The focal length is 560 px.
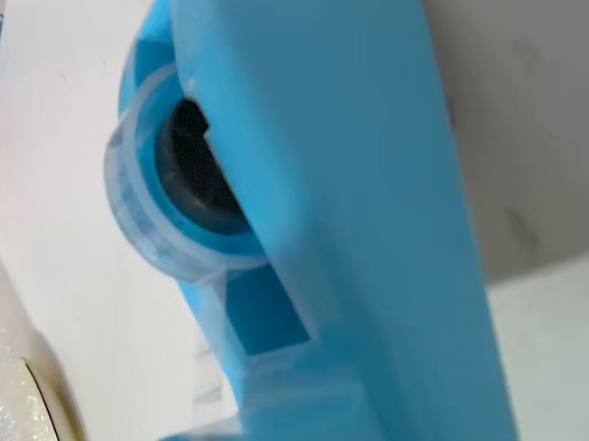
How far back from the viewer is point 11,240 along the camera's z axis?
43.2 cm

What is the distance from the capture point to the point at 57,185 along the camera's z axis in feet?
0.993

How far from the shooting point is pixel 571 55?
0.325ft

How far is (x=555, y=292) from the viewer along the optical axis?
11.2 centimetres

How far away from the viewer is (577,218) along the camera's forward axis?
0.105 metres

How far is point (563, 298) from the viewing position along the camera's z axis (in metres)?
0.111

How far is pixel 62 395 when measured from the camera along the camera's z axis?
16.51 inches
